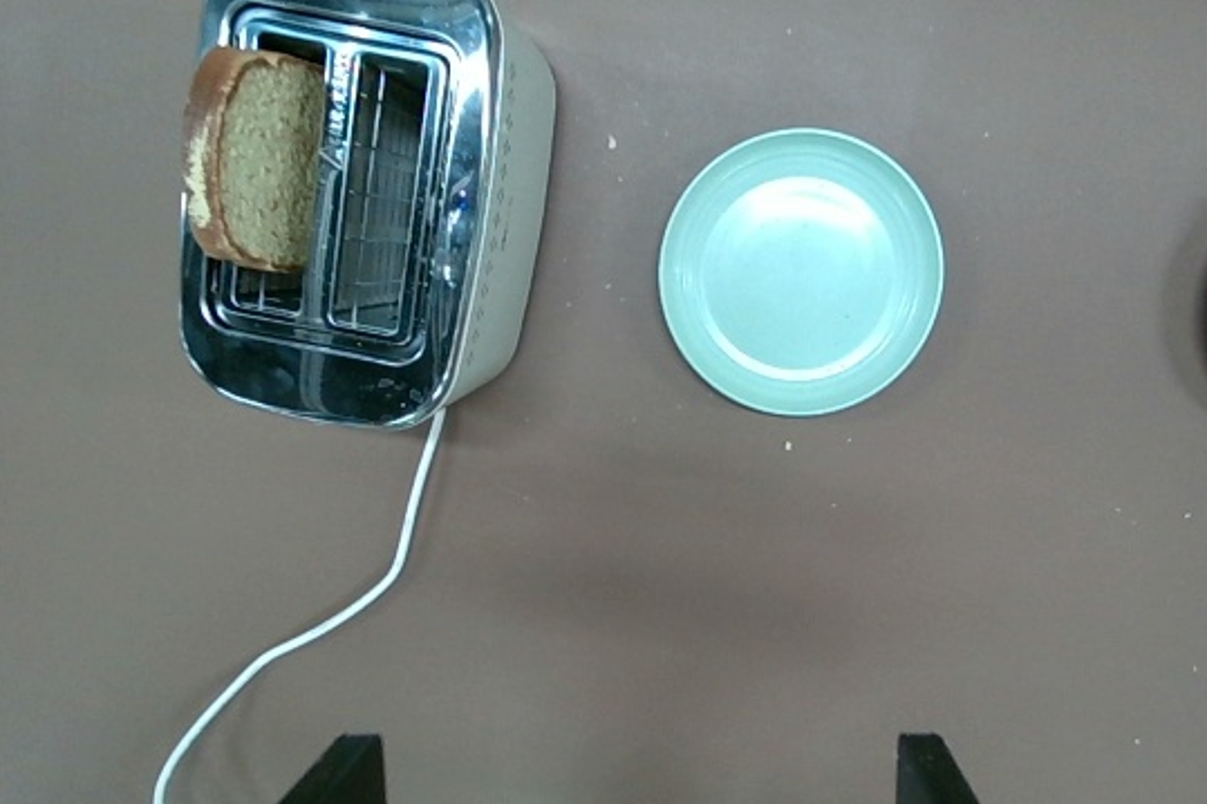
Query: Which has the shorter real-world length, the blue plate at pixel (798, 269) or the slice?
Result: the slice
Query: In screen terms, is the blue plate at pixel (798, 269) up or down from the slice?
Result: down
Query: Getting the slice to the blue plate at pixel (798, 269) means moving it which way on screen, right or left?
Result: right
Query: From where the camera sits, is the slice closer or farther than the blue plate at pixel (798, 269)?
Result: closer
